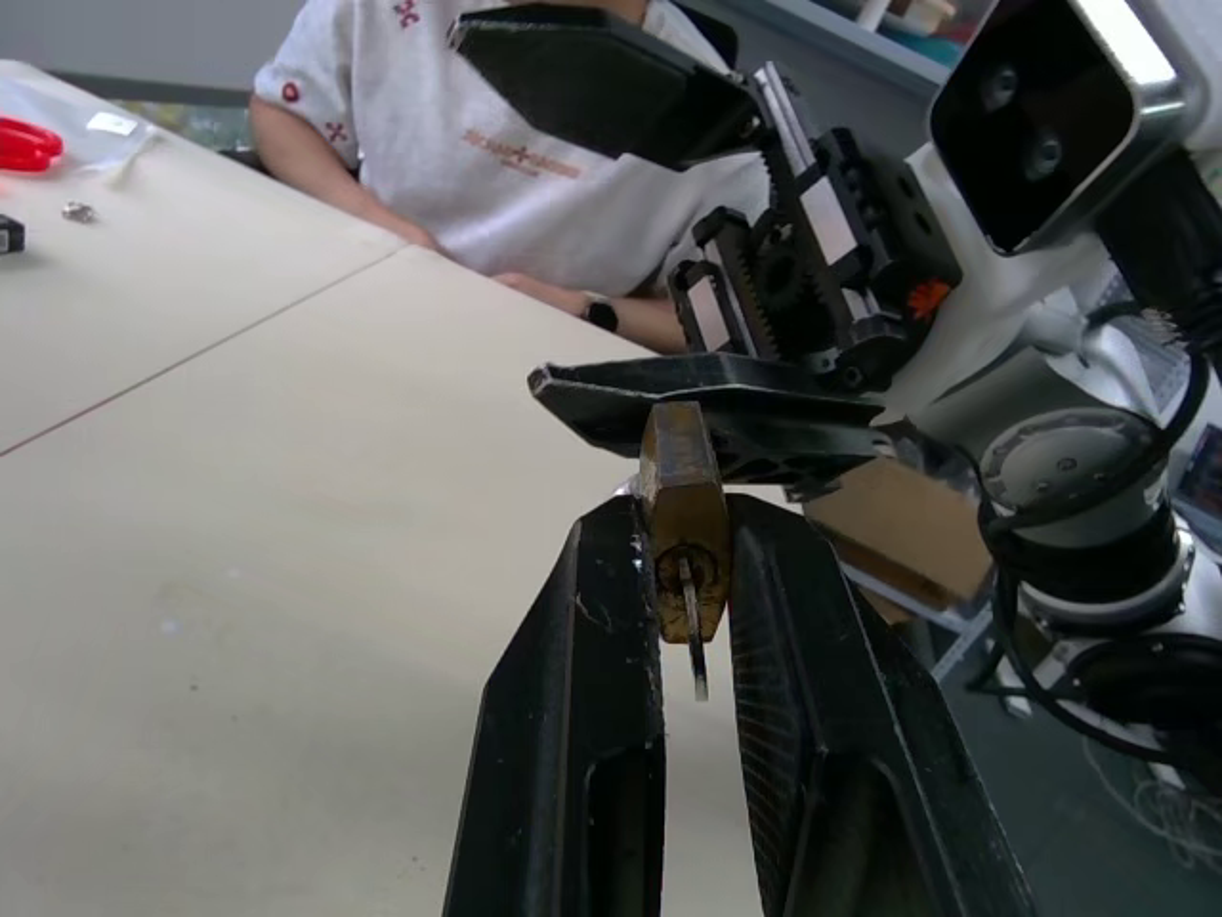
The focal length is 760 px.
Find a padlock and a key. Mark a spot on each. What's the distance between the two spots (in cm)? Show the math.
Padlock: pixel (684, 512), depth ≈ 9.4 cm
Key: pixel (692, 623), depth ≈ 9.3 cm
Difference across the image ≈ 1.4 cm
Depth difference = 9.4 - 9.3 = 0.1 cm
Straight-line distance = sqrt(difference across the image^2 + depth difference^2) = sqrt(1.4^2 + 0.1^2) = 1.4 cm
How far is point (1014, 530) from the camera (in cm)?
26.2
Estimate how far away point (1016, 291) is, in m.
0.142
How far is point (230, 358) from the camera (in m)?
0.406
